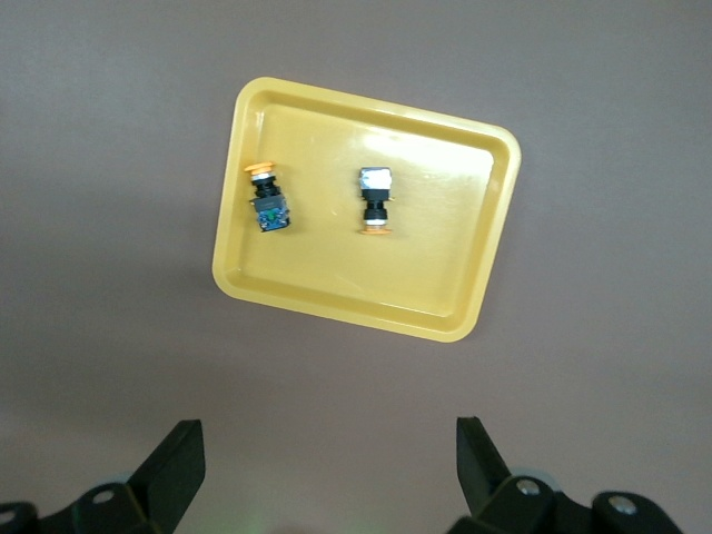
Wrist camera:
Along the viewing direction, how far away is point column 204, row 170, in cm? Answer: 53.3 cm
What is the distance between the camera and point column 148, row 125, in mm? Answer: 524 mm
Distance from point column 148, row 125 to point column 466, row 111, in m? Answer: 0.386 m
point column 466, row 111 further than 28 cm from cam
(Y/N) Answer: Y
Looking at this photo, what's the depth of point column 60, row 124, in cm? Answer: 52.9 cm
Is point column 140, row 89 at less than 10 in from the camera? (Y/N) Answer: N
